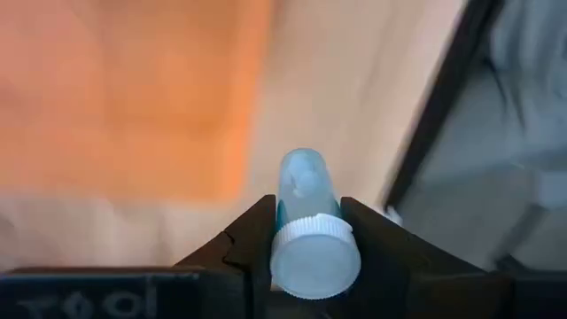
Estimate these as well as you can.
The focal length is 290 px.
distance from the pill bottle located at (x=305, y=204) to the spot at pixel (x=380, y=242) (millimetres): 28
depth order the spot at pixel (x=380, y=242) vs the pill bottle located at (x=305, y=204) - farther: pill bottle located at (x=305, y=204)
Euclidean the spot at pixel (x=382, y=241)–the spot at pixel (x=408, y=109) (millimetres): 180
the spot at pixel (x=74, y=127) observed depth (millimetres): 191
